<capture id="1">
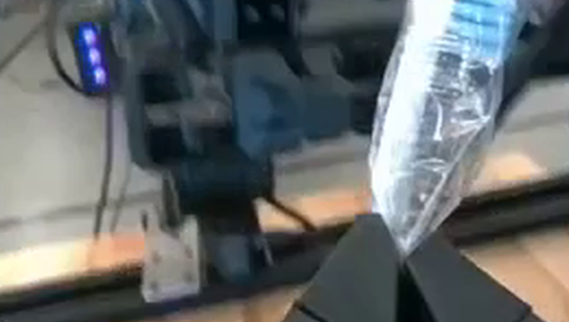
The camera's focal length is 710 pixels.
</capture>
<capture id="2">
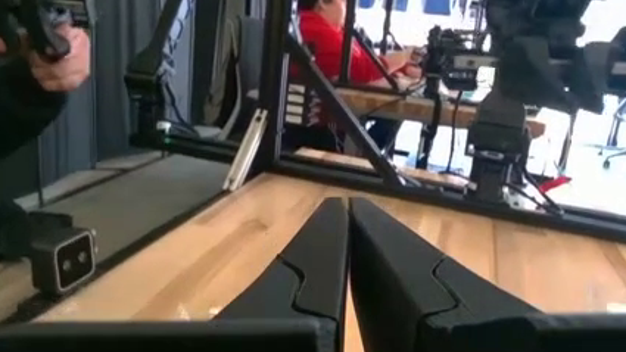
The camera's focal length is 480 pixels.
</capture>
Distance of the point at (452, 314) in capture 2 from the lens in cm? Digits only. 6.0
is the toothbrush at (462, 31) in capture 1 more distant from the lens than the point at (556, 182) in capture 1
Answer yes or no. No.
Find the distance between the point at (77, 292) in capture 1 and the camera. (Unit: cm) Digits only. 66.0
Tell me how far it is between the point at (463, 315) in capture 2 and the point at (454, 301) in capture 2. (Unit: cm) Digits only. 0.4
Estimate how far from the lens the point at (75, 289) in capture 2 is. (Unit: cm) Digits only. 43.6
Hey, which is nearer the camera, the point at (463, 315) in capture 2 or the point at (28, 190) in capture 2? point at (463, 315) in capture 2
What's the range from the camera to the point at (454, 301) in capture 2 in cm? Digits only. 6.3
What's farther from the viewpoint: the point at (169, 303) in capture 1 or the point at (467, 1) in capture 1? point at (169, 303) in capture 1
